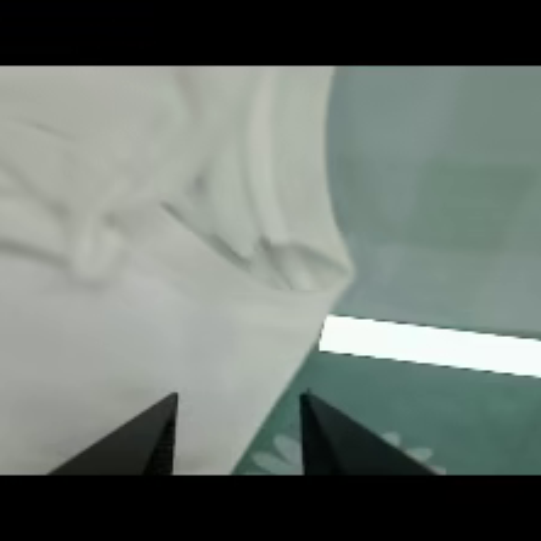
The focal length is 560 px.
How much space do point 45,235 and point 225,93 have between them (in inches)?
4.13

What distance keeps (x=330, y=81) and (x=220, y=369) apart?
0.510 feet

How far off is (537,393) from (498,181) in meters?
0.131

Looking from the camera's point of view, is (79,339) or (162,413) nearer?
(162,413)

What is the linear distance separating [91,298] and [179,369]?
61 mm

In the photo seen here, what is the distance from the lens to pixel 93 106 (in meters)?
0.211

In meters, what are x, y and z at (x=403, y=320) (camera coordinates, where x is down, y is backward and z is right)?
(0.024, -0.272, 0.064)

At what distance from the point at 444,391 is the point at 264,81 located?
0.616 ft

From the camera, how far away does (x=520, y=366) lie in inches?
11.33

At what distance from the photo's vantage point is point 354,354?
28.6 cm

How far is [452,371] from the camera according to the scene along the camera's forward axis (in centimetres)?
29.1

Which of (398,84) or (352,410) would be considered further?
(352,410)

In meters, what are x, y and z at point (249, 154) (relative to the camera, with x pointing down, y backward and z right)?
(-0.045, -0.222, -0.008)

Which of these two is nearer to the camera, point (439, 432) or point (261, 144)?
point (261, 144)

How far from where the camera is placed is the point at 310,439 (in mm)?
178

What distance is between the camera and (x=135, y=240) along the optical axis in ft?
0.810

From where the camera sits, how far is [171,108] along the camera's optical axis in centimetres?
21.1

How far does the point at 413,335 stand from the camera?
278mm

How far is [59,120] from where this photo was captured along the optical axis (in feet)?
0.705

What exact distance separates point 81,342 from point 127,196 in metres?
0.092

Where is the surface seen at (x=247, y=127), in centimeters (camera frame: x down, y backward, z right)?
(-5.4, -21.5, -0.9)
